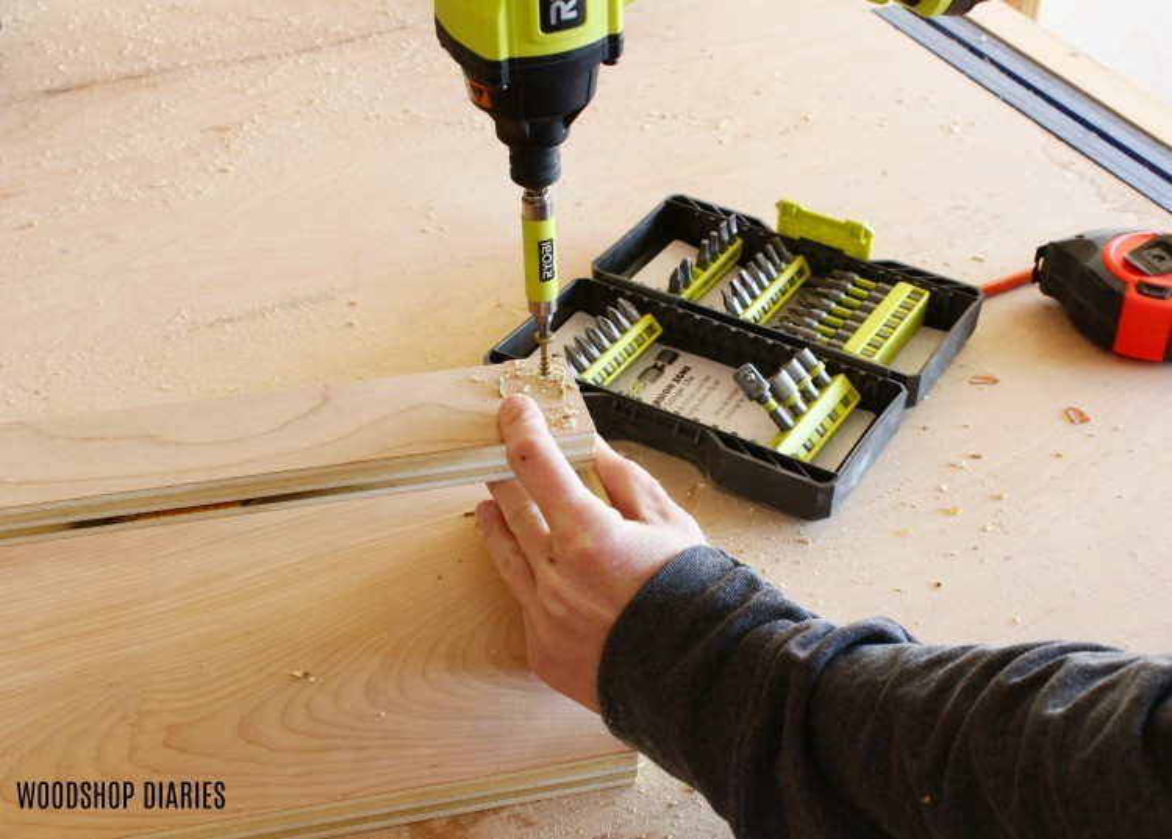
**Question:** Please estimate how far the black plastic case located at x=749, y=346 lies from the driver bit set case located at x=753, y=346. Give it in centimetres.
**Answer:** 0.2 cm

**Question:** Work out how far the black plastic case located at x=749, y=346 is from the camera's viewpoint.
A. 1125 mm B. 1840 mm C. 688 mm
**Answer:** C

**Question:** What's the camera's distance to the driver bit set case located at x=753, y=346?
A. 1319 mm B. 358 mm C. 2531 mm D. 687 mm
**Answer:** D

